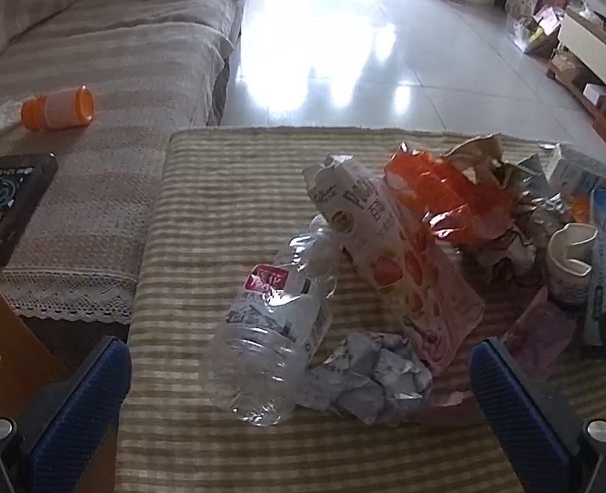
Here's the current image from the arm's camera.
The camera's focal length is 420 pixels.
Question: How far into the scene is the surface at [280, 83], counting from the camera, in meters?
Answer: It's roughly 1.44 metres from the lens.

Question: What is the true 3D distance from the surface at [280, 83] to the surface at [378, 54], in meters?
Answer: It's about 0.55 metres.

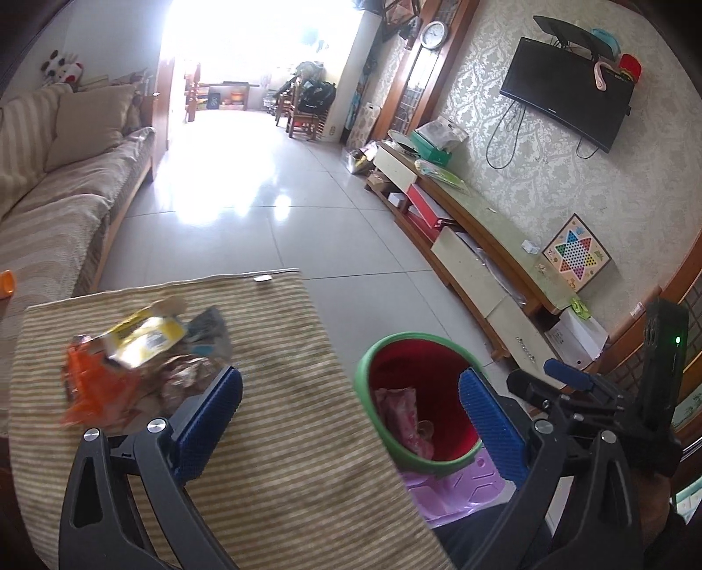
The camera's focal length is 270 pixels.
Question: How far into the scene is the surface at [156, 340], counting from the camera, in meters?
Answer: It's roughly 0.22 metres from the lens.

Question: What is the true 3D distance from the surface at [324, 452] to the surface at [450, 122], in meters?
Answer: It's about 2.04 metres.

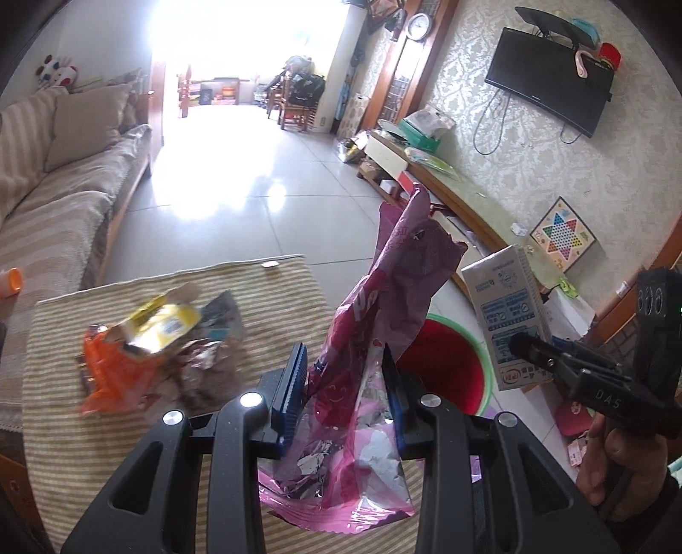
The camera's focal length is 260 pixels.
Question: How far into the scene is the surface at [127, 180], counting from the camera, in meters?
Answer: It's roughly 0.79 metres from the lens.

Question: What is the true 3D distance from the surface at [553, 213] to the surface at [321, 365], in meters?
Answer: It's about 1.46 metres.

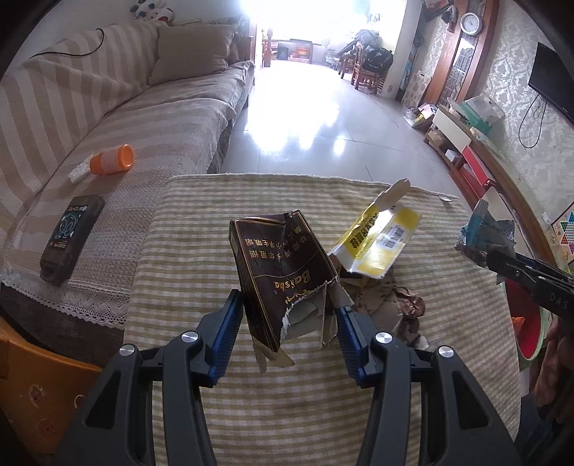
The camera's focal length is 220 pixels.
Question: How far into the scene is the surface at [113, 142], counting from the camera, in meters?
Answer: It's roughly 0.46 metres from the lens.

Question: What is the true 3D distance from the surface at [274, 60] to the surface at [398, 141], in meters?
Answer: It's about 3.14 metres.

